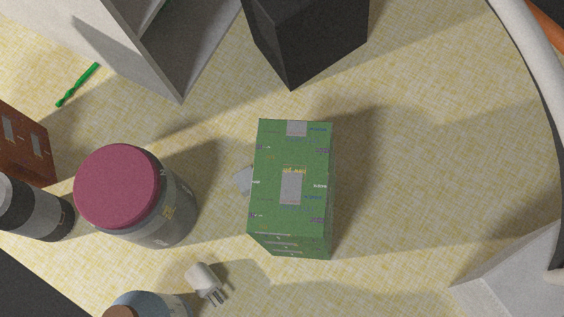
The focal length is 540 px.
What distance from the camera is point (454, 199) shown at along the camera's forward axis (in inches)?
23.35

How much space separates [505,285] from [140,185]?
32.1 centimetres

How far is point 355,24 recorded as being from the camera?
601 mm

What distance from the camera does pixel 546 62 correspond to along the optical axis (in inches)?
10.03

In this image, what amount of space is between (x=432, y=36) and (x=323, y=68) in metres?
0.14

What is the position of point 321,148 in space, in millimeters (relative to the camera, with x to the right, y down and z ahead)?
(33, -9, 450)

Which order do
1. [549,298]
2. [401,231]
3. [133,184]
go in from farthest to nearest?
[401,231], [133,184], [549,298]

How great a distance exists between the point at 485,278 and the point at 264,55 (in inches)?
14.67

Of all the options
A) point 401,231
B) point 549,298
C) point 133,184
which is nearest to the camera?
point 549,298

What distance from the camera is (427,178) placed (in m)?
0.60

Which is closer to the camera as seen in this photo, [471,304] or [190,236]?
[471,304]

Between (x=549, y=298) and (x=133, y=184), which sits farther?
(x=133, y=184)

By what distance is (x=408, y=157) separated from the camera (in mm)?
612

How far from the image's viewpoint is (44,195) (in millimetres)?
575

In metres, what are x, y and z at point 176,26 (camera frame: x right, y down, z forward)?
(-0.134, -0.167, 0.688)

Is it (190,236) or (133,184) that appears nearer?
(133,184)

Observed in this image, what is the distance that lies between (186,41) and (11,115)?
8.67 inches

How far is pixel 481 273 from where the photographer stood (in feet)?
1.51

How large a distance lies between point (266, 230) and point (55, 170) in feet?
1.13

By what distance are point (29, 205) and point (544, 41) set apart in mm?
482

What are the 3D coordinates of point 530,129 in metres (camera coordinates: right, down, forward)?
(0.278, -0.033, 0.606)

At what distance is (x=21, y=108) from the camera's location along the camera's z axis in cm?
68.8

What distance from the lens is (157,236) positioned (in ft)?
1.80
